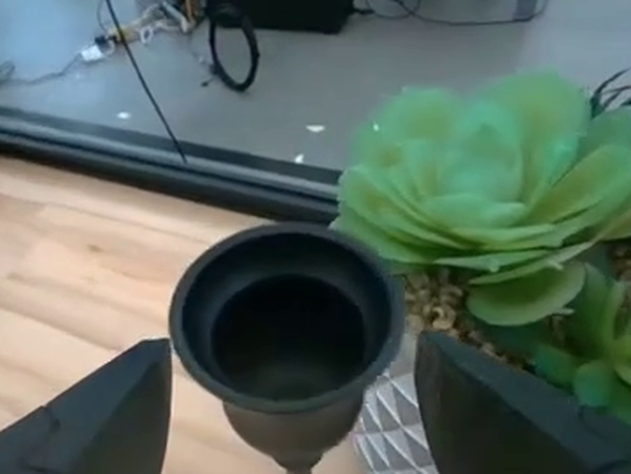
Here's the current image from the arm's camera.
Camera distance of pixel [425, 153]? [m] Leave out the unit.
0.19
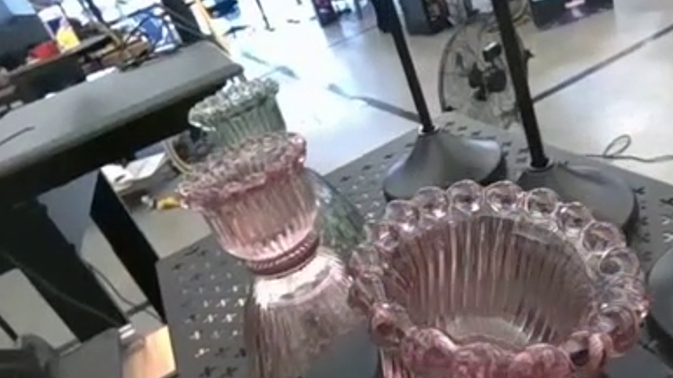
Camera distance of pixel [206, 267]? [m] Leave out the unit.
0.32
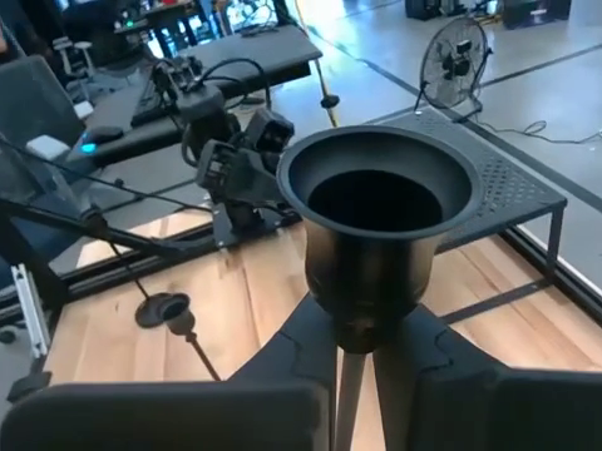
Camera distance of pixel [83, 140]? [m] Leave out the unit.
1.21
